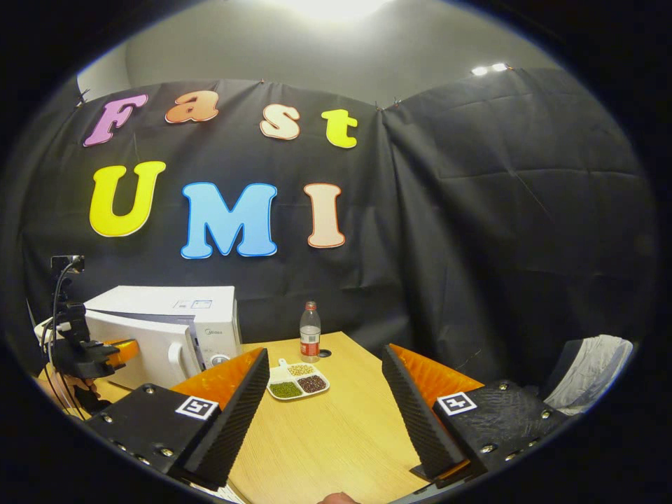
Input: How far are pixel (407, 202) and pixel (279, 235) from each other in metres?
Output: 0.560 m
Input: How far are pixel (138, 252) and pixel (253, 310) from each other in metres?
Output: 0.474 m
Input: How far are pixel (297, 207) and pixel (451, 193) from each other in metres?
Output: 0.604 m
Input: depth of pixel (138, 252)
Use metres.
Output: 0.533 m
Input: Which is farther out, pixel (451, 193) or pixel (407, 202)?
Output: Pixel (407, 202)
